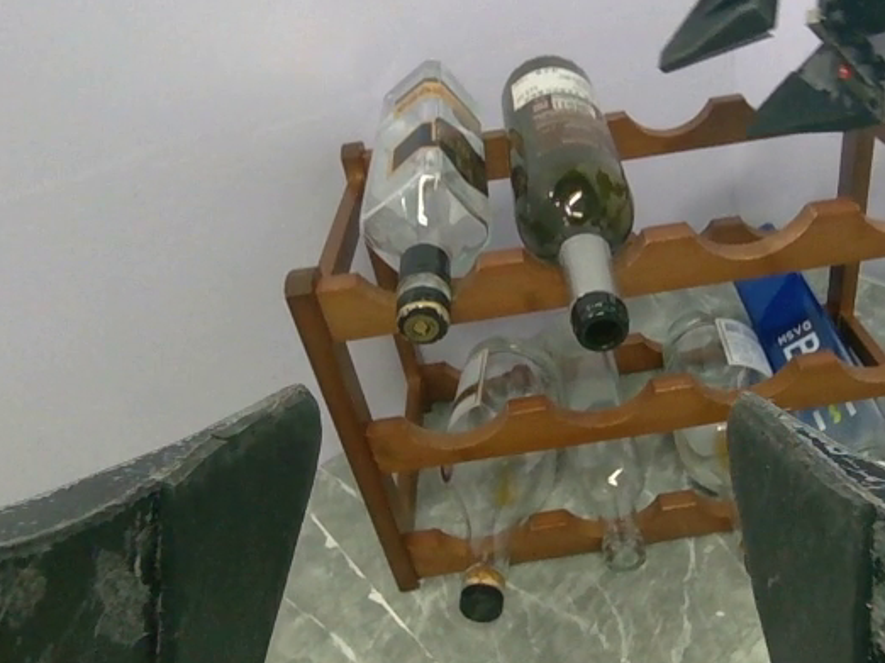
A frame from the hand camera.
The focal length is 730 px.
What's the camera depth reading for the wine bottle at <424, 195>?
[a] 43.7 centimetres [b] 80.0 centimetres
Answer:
a
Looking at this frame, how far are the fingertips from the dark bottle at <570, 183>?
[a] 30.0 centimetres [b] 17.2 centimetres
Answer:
a
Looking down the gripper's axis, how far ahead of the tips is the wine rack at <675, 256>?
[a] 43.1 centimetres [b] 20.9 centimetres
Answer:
b
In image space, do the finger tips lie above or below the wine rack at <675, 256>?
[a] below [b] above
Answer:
a
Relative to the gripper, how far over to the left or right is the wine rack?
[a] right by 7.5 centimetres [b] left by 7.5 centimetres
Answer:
a
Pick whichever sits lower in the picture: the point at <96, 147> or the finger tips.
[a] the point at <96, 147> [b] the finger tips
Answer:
b
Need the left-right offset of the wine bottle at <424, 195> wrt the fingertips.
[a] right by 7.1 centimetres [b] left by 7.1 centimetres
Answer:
b
